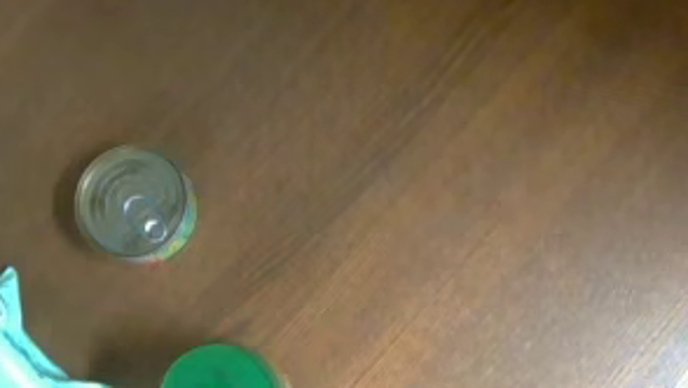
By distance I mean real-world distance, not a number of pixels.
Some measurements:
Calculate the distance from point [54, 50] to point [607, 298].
16.2 in
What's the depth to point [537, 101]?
20.5 in
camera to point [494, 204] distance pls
19.9 in
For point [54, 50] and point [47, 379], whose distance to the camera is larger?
Point [54, 50]
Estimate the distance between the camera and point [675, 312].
19.2 in
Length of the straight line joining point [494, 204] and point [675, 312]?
4.8 in
